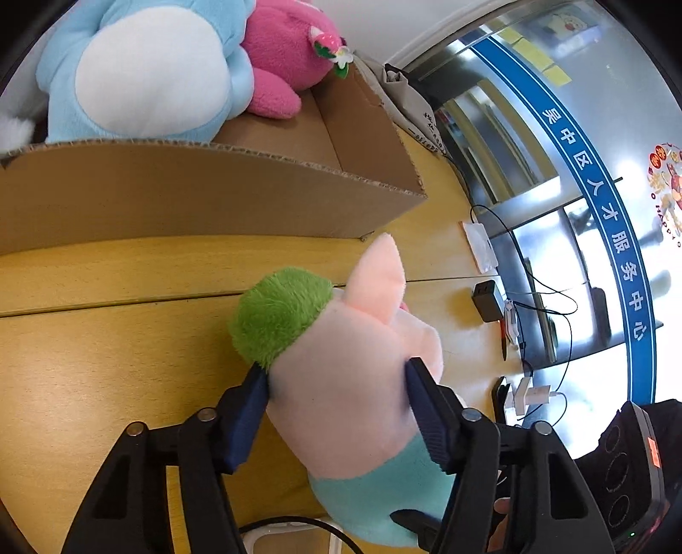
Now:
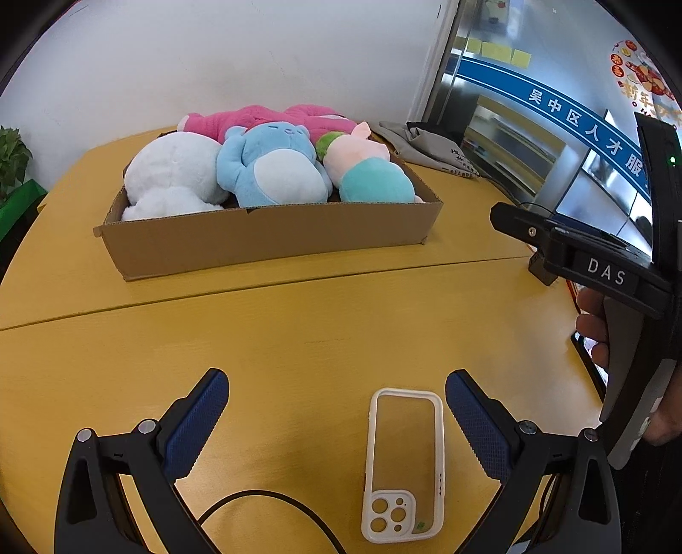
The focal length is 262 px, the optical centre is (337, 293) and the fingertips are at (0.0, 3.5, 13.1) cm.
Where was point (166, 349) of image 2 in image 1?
out of view
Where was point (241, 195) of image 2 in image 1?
[51, 104]
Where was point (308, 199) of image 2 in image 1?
[165, 126]
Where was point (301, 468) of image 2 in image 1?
out of view
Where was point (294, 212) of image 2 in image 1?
[105, 156]
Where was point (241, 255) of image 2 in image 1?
[22, 240]
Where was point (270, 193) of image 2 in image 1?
[87, 105]
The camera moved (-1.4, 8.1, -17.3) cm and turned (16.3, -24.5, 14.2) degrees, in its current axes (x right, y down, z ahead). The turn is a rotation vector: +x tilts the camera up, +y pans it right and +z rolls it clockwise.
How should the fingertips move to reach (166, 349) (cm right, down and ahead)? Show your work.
In image 1: out of view, so can't triangulate
Depth ≈ 22.0 cm
Right of the camera ≈ -17.3 cm
Down from the camera ≈ 5.7 cm
Offset = (right, down, depth) − fingertips = (-17.3, 5.7, 22.0) − (0.0, 3.5, 13.1) = (-17.3, 2.2, 8.9) cm
Between the fingers? no
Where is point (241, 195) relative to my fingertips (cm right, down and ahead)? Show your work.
In image 1: (51, 104)
Lens distortion: too large to triangulate
Depth ≈ 29.1 cm
Right of the camera ≈ -11.8 cm
Down from the camera ≈ -12.1 cm
Offset = (right, down, depth) − fingertips = (-11.8, -12.1, 29.1) − (0.0, 3.5, 13.1) = (-11.8, -15.6, 16.0) cm
Between the fingers? no
